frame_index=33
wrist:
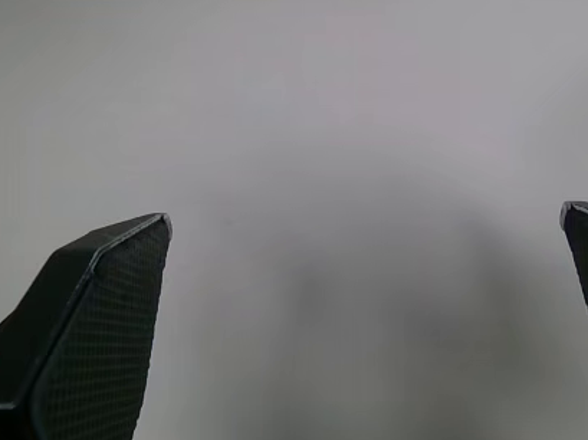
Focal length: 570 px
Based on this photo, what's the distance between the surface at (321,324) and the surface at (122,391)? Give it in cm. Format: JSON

{"result_cm": 9.0}

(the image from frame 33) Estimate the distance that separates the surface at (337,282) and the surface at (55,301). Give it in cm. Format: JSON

{"result_cm": 11.4}

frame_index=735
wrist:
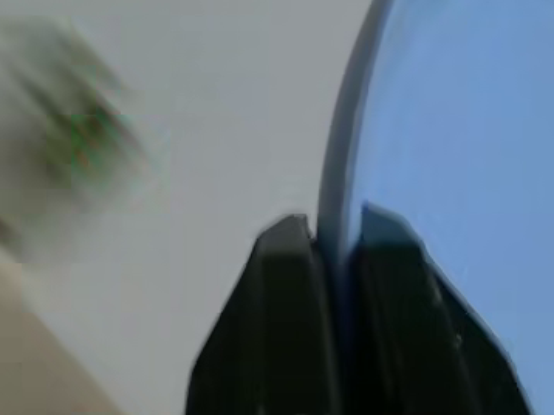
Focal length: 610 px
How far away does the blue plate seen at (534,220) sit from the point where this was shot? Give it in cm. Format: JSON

{"result_cm": 14.3}

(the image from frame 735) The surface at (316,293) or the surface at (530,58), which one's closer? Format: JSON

{"result": "surface at (316,293)"}

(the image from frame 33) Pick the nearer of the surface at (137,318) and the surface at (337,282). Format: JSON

{"result": "surface at (137,318)"}

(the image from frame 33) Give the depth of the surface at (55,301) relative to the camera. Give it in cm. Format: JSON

{"result_cm": 6.7}

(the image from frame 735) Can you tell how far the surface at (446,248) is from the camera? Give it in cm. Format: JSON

{"result_cm": 12.6}

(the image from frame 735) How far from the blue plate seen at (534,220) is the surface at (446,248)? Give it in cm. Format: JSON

{"result_cm": 3.1}

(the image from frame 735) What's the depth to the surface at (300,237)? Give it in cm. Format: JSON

{"result_cm": 8.0}

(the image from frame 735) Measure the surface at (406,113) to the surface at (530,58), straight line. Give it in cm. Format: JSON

{"result_cm": 4.6}

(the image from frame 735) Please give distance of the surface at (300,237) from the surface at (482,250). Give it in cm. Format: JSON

{"result_cm": 6.6}

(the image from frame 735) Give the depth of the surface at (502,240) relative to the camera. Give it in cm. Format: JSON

{"result_cm": 13.6}

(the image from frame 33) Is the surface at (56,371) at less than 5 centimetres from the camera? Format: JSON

{"result": false}

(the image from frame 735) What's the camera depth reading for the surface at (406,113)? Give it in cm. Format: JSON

{"result_cm": 12.0}

